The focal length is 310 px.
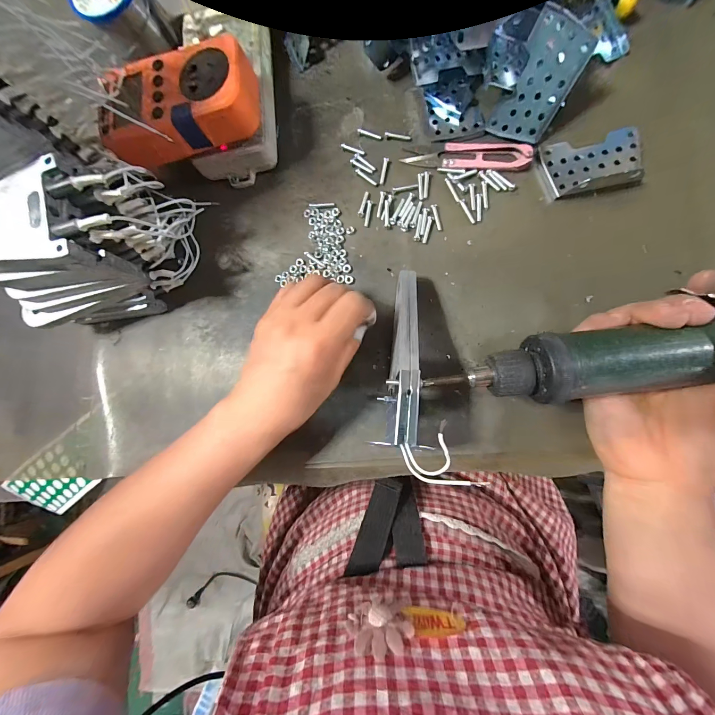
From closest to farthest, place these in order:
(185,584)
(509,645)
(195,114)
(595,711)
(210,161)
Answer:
(595,711) → (509,645) → (195,114) → (210,161) → (185,584)

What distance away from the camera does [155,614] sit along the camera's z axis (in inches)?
41.49

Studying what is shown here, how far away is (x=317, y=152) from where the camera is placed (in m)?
0.282

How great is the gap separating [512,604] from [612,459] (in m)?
0.131

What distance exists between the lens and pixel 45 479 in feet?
1.006

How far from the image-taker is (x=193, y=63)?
0.756 ft

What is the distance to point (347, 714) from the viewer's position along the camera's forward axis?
13.0 cm

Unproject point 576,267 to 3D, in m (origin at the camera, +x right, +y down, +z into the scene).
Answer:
(0.173, -0.071, 0.241)

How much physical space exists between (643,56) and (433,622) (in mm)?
436

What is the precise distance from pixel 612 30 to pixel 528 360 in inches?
11.30

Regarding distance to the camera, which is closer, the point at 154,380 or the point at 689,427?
the point at 689,427

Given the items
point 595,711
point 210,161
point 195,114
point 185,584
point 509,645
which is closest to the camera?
point 595,711

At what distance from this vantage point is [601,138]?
9.57 inches

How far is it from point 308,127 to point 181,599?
1.436m

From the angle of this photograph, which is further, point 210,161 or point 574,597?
point 574,597

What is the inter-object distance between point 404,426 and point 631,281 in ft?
0.697

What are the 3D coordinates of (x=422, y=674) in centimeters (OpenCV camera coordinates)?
(3.1, 15.3, 14.8)

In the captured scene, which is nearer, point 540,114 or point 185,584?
point 540,114

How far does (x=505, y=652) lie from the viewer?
0.158 metres

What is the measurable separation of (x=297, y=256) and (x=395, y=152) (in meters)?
0.125

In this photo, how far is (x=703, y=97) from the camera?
23.7cm

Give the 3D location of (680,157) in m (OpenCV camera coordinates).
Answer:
(0.246, -0.152, 0.234)

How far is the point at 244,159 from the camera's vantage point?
27.4cm
